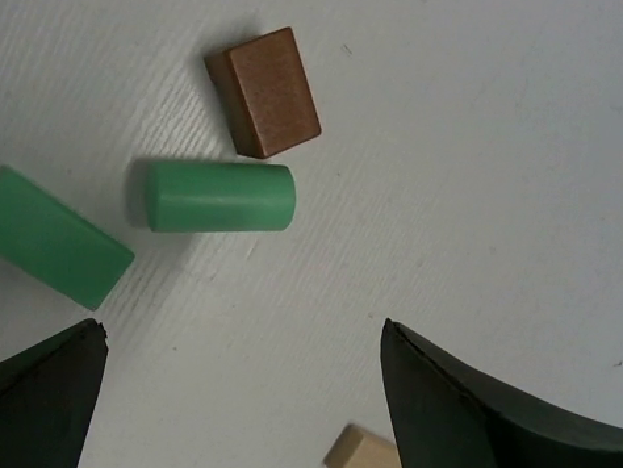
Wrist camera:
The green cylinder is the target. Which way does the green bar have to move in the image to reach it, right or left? right
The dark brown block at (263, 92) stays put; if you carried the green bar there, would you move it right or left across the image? right
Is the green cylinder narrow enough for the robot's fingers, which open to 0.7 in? nope
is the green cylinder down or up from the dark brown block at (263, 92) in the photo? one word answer down
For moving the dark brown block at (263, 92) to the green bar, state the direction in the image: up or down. down
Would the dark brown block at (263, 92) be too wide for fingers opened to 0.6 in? yep
